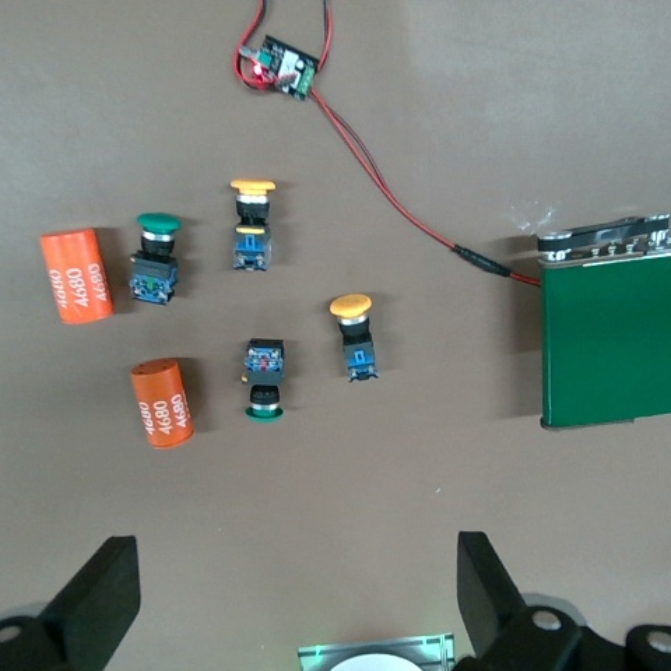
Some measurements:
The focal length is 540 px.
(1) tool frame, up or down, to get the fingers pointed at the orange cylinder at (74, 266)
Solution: It's up.
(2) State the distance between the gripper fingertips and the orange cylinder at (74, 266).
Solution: My estimate: 404mm.
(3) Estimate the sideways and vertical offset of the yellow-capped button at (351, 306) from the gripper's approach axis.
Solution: Go 24mm right and 65mm up.
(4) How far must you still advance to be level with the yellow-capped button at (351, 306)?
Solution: 340mm more.
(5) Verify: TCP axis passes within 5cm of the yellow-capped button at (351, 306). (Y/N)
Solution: N.
